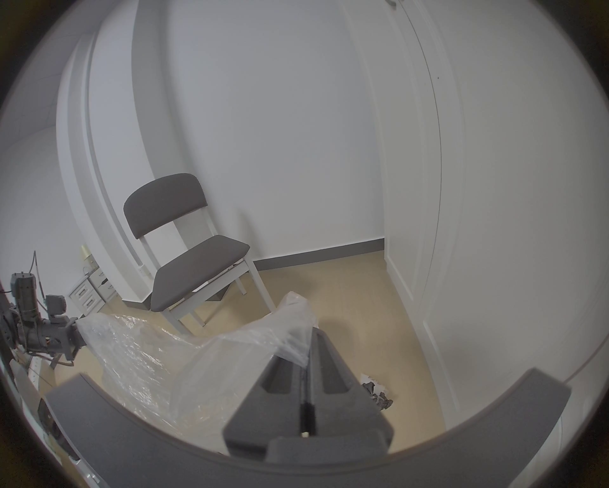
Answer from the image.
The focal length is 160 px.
Verify: the surface at (356,239) has smaller depth from the camera than the surface at (252,315). Yes or no? -> no
How far into the scene is the surface at (410,193), counting from the camera? Tell me briefly. -> The depth of the surface at (410,193) is 430 millimeters.
Need depth of the surface at (252,242) from the camera. Tell me briefly. -> Seen from the camera, the surface at (252,242) lies at a depth of 1094 millimeters.
How much more distant than the surface at (422,171) is the surface at (258,203)? Tell me briefly. -> Depth-wise, the surface at (258,203) exceeds the surface at (422,171) by 614 millimeters.
Estimate how far from the lens the surface at (327,168) is. Tell me briefly. -> From where the picture was taken, the surface at (327,168) is about 833 millimeters away.
What's the spatial distance between the surface at (252,315) and the surface at (252,242)? Tell me briefly. -> Measured point to point, the surface at (252,315) and the surface at (252,242) are 487 millimeters apart.
